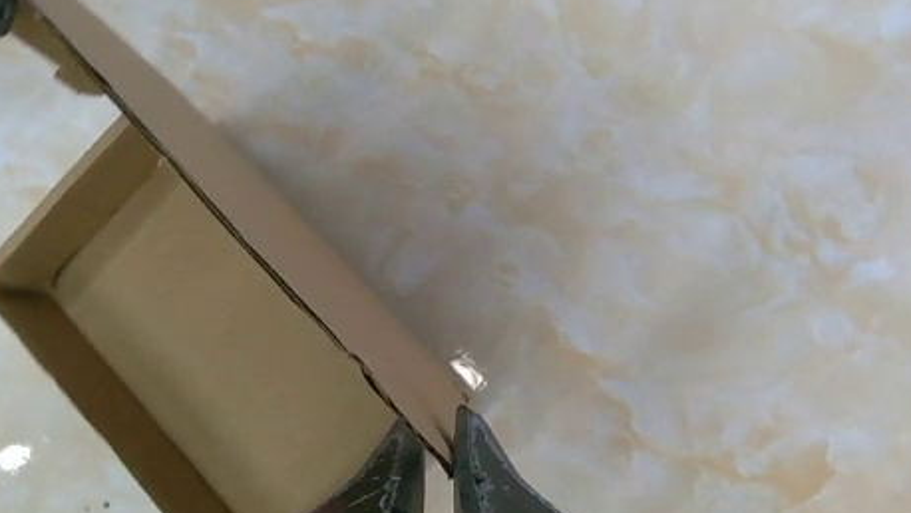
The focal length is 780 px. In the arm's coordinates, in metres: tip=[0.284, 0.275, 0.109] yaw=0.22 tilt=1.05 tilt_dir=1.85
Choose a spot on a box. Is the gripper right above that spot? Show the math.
Box: pixel (195, 319)
Spot straight below the gripper: (471, 442)
Offset right in the image ≈ -0.089 m
Offset up in the image ≈ 0.039 m
Image right, in the arm's axes = (cos(yaw), sin(yaw)) = (cos(0.22), sin(0.22)) = (0.976, 0.218)
Image up, in the arm's axes = (-sin(yaw), cos(yaw)) = (-0.218, 0.976)
Move = offset right * image right + offset up * image up = -0.089 * (0.976, 0.218) + 0.039 * (-0.218, 0.976) = (-0.095, 0.019) m
Goal = tip + move = (0.284, 0.275) + (-0.095, 0.019) = (0.189, 0.294) m
Distance to move = sqrt((-0.095)^2 + 0.019^2) = 0.097 m
Lined up (within 0.02 m)? 0.097 >= 0.02, so no
